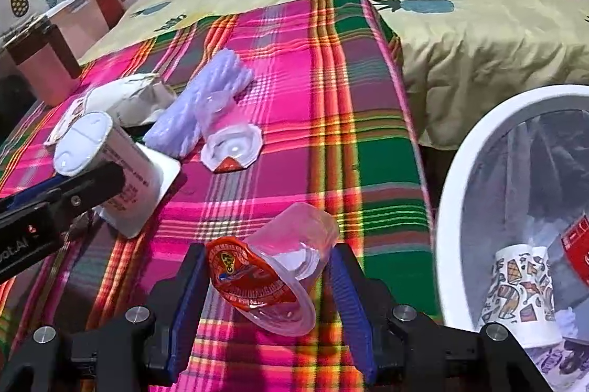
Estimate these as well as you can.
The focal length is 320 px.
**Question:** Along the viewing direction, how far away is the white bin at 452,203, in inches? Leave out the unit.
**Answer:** 5.5

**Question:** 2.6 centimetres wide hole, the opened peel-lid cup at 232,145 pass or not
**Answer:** No.

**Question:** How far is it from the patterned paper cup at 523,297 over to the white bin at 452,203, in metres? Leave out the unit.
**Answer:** 0.110

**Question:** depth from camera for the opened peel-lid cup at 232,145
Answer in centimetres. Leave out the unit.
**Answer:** 22.6

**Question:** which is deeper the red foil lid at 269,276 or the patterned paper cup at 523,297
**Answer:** patterned paper cup

